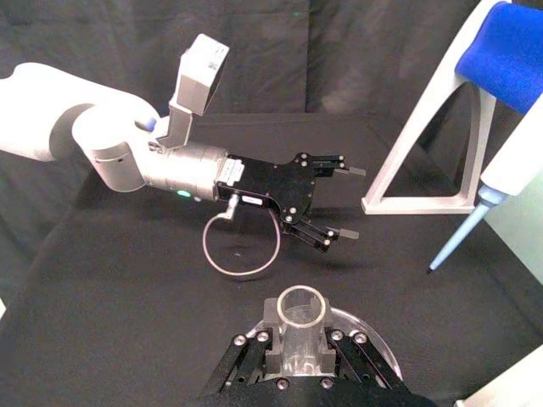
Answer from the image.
nearest pick (the surface at (102, 233), the surface at (209, 317)) = surface at (209, 317)
which nearer the surface at (361, 270) vs the surface at (165, 24) = surface at (361, 270)
the surface at (445, 192) observed depth (centimeters) = 53.0
the surface at (236, 159) distance from lens (centimeters) = 35.2
